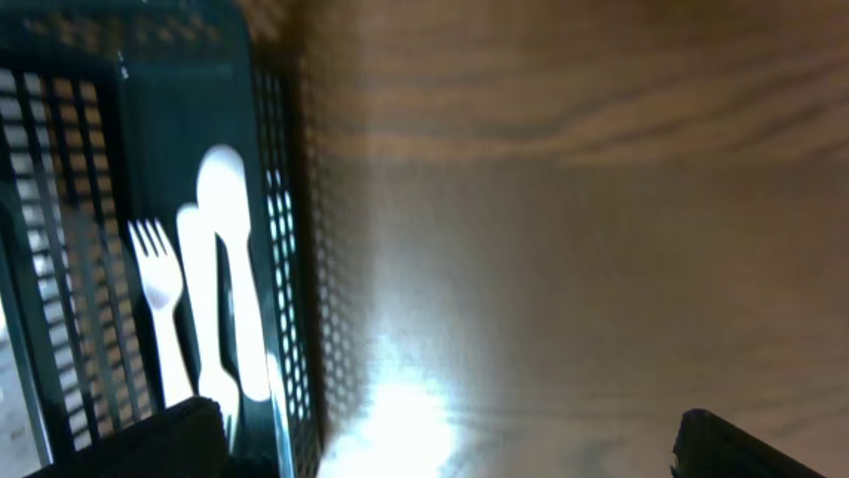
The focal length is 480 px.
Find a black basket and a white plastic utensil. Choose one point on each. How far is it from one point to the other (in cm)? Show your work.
Black basket: at (120, 83), depth ≈ 27.3 cm
White plastic utensil: at (220, 187), depth ≈ 28.0 cm
Offset in the image plane ≈ 8.0 cm
Depth offset = 28.0 - 27.3 = 0.7 cm
Straight-line distance = √(offset in the image plane² + depth offset²) = √(8.0² + 0.7²) = 8.0 cm
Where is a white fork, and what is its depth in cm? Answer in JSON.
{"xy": [161, 276], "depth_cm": 29.4}
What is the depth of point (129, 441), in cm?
7.6
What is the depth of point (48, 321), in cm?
23.6
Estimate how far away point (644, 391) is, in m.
0.311
